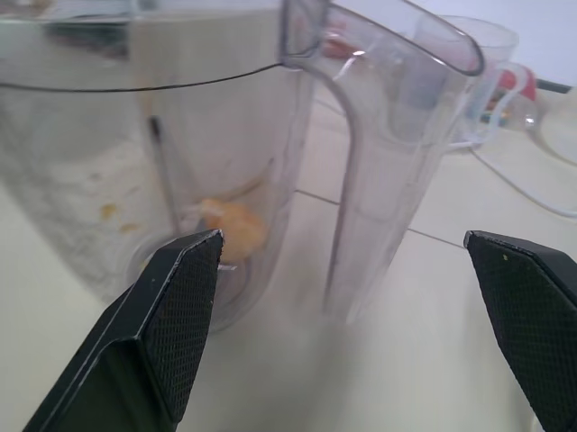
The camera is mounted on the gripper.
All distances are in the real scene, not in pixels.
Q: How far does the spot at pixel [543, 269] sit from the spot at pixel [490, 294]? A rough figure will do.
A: 2 centimetres
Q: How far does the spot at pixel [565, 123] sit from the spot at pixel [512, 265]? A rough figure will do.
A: 41 centimetres
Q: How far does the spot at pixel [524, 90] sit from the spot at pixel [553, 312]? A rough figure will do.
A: 47 centimetres
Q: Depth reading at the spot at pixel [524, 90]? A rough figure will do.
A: 43 centimetres
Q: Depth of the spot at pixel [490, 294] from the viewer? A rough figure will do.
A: 9 centimetres
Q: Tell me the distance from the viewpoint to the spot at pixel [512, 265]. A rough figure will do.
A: 8 centimetres
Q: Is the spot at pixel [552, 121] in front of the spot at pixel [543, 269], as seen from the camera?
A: no
